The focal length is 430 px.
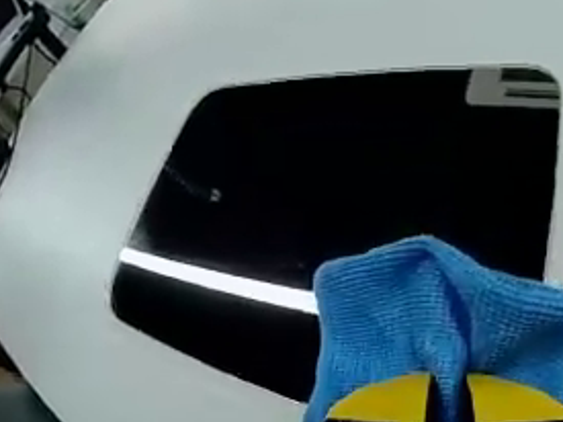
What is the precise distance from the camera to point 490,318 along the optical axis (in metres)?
0.09

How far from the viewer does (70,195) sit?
35.4cm

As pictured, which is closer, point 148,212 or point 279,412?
point 279,412

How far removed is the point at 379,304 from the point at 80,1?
525.4 centimetres

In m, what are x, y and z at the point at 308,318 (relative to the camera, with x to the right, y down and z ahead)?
(0.009, 0.041, 0.163)

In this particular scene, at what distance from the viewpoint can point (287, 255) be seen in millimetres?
183

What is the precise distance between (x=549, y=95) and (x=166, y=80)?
0.987 ft

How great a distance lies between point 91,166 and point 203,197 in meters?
0.18

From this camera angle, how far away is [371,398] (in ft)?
0.31

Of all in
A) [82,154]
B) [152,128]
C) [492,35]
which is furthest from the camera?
[82,154]

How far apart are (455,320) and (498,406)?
0.03 metres

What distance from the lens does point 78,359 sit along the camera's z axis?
244 mm

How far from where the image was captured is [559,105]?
5.62 inches

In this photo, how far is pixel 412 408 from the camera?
3.46 inches

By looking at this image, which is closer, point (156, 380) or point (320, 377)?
point (320, 377)

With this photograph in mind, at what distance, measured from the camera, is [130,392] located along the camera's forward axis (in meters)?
0.21

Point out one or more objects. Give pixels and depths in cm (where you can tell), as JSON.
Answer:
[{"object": "dark rectangular mirror", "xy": [342, 209]}, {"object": "blue cleaning cloth", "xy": [447, 318], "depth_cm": 10.3}]

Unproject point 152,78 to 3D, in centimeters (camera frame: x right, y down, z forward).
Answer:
(-12.6, -11.5, 37.5)
